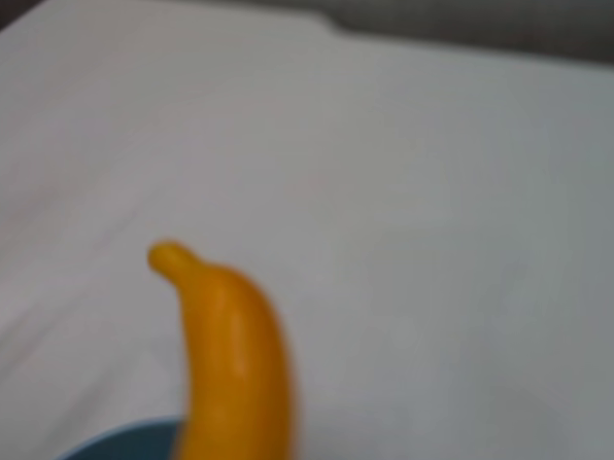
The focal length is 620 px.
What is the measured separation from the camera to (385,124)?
0.479 m

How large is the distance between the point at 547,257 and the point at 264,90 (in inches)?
11.80

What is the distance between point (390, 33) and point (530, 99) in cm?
16.4

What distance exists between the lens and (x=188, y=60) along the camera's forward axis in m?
0.624

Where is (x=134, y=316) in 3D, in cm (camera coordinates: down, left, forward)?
(5.4, 10.7, 38.9)

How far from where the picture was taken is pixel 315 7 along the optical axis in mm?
598

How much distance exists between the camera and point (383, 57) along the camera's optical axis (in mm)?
550

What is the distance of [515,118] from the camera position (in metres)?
0.450

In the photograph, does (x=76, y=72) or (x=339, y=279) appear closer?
(x=339, y=279)

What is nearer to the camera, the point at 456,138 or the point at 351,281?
the point at 351,281

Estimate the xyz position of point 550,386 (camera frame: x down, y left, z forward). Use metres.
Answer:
(0.075, -0.117, 0.300)

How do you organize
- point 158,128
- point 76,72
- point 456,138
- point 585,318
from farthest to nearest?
point 76,72 > point 158,128 > point 456,138 > point 585,318

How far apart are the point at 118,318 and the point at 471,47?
0.364 metres

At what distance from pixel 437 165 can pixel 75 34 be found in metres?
0.494

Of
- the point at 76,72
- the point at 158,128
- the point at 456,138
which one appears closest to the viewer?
the point at 456,138

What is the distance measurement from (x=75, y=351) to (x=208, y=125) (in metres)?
0.231

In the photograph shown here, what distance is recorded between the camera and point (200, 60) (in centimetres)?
61.9

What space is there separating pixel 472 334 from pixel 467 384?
3.0 centimetres

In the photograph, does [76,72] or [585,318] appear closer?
[585,318]

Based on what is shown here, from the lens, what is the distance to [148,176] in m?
0.496

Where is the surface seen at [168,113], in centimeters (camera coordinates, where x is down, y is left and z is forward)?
(-10.3, 12.3, 55.9)

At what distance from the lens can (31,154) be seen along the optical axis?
1.815 feet

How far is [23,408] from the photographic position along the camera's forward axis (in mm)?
354
